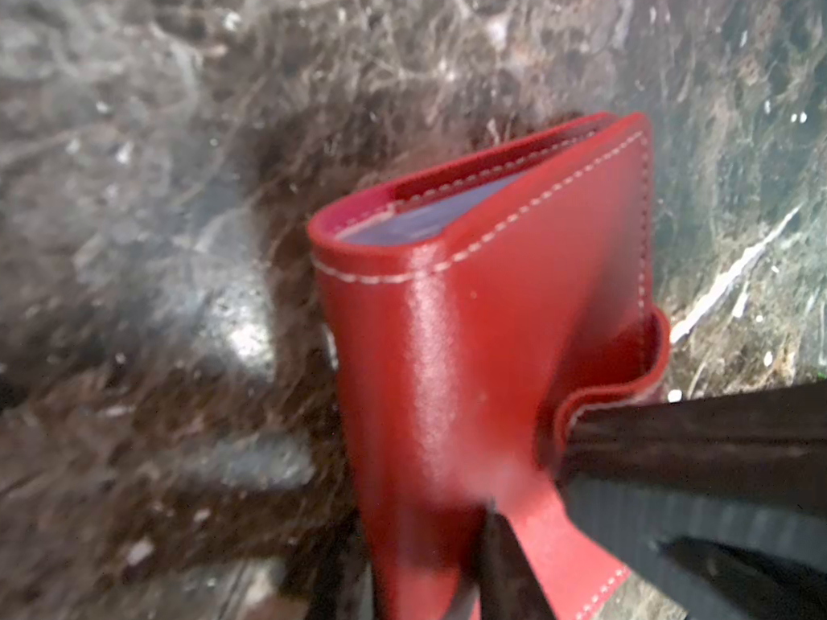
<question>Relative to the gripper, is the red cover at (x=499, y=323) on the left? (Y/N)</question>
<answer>N.</answer>
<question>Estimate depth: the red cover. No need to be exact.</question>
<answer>About 3 in.</answer>
